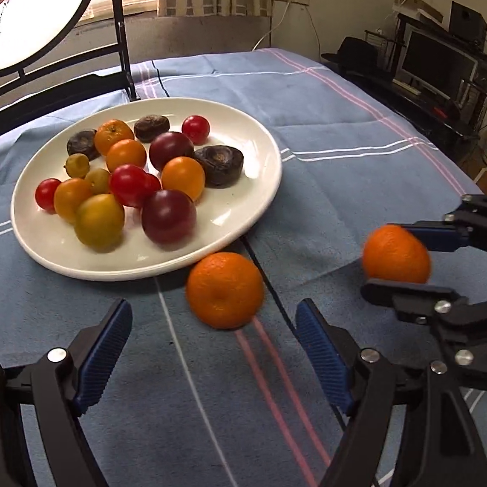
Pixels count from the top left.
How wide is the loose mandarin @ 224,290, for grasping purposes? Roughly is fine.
approx. 4 centimetres
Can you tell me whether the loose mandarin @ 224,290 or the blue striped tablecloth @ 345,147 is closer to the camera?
the loose mandarin
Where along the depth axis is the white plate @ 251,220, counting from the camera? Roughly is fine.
approx. 17 centimetres
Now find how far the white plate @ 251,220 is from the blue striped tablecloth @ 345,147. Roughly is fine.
approx. 21 centimetres
